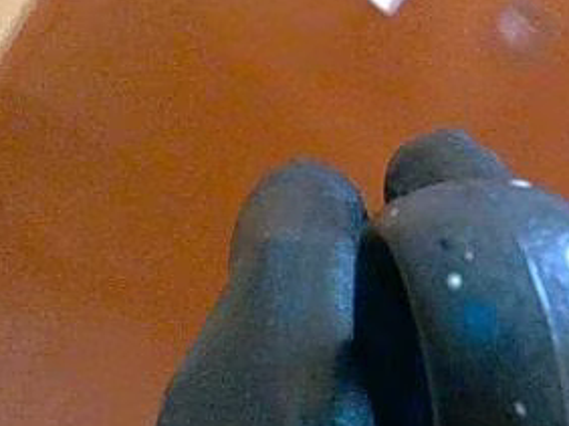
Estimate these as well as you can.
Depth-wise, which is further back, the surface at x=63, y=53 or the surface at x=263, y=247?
surface at x=63, y=53
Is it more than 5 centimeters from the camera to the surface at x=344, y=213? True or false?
True.
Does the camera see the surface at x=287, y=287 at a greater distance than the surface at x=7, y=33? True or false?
False.
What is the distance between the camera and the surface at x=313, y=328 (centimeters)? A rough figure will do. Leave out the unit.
6
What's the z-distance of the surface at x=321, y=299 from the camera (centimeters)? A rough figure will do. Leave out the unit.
7
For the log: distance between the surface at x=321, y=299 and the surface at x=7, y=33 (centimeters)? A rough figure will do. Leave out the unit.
99
